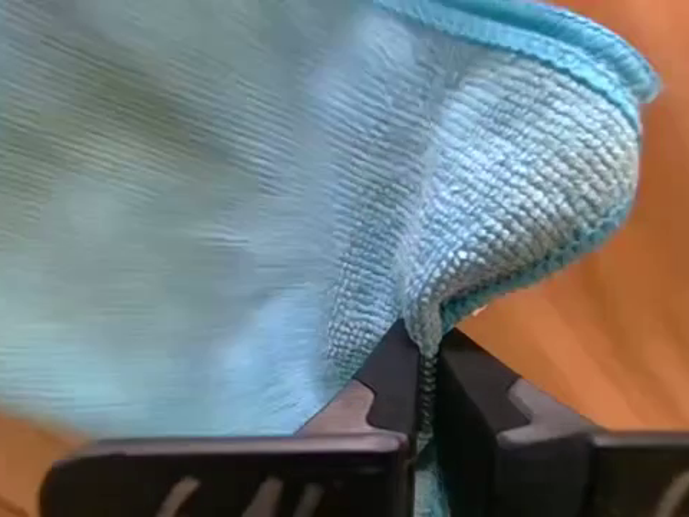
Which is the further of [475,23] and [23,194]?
[23,194]

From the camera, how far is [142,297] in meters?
0.143

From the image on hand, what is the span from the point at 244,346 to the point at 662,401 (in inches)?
5.84

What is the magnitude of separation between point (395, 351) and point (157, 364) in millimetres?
92

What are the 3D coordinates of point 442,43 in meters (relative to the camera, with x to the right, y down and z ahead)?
(0.022, -0.048, 0.105)

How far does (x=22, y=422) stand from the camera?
5.93 inches

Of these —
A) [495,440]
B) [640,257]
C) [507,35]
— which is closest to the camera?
[495,440]

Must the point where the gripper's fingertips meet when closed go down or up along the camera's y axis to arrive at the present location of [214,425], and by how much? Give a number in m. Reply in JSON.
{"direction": "down", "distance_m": 0.034}

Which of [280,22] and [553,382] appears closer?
[280,22]

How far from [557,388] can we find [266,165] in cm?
12.1

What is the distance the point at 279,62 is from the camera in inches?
4.66

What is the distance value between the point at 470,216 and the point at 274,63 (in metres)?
0.064

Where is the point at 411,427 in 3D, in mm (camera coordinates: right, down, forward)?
(9, 22, 62)

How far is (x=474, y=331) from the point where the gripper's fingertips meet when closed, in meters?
0.047

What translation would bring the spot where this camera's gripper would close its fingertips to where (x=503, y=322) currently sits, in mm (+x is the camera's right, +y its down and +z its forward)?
(32, 1, 40)

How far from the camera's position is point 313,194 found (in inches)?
5.10

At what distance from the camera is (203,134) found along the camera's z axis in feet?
0.415

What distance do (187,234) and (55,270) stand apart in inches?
1.51

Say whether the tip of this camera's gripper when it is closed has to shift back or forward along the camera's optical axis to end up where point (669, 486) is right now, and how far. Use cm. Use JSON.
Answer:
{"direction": "back", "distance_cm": 7.2}

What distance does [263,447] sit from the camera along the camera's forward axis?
37 mm

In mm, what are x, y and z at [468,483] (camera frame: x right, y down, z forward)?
(19, 35, 72)

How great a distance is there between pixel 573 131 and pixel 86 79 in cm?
11.3

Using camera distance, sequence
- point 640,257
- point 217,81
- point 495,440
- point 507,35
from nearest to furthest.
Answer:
point 495,440
point 507,35
point 217,81
point 640,257

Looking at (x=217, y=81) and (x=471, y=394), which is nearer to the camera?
(x=471, y=394)

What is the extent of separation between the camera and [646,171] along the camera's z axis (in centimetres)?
13.3

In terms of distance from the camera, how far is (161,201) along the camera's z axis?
13.4 cm

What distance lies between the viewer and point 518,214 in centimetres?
8.8
